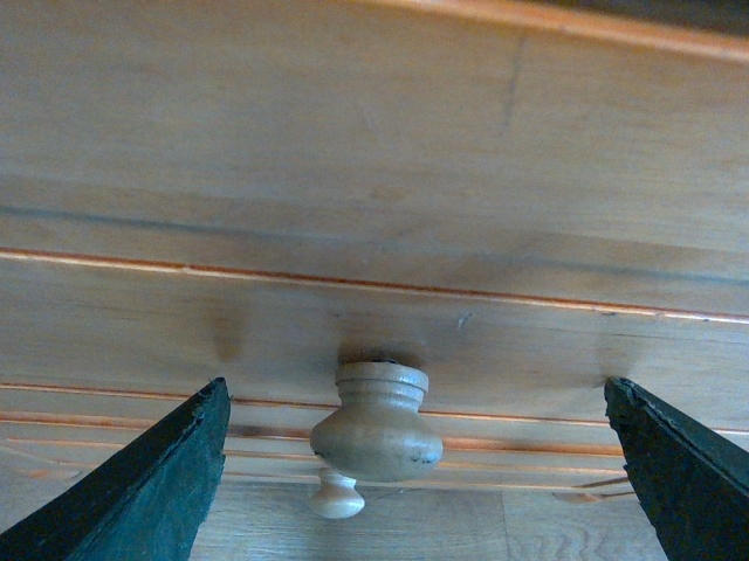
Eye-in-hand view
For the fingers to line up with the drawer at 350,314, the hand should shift 1 cm to the left.
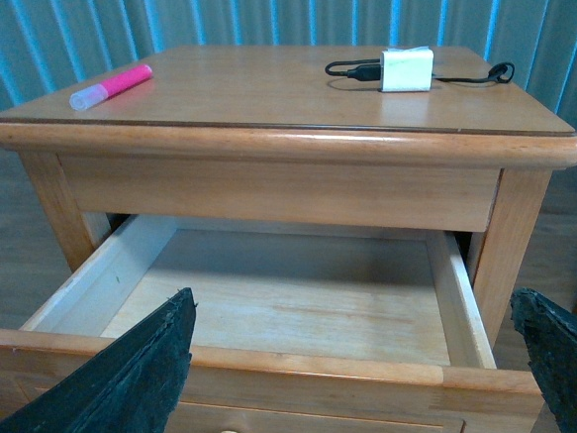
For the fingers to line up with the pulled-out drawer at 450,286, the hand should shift 12 cm to the right.
